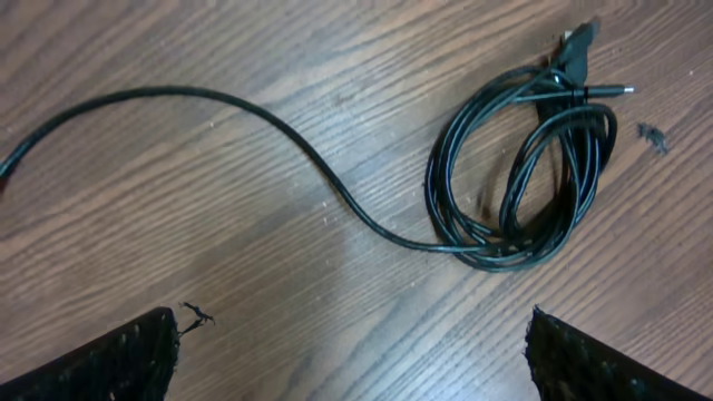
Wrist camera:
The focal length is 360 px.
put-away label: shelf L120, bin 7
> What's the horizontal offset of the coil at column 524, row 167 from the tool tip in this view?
Right by 94 mm
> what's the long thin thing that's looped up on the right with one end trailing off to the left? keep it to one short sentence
it's a cable.
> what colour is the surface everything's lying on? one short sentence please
the surface is brown.
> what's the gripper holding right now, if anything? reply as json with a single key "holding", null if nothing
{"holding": null}
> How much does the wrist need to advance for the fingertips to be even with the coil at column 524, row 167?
119 mm
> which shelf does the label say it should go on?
shelf L120
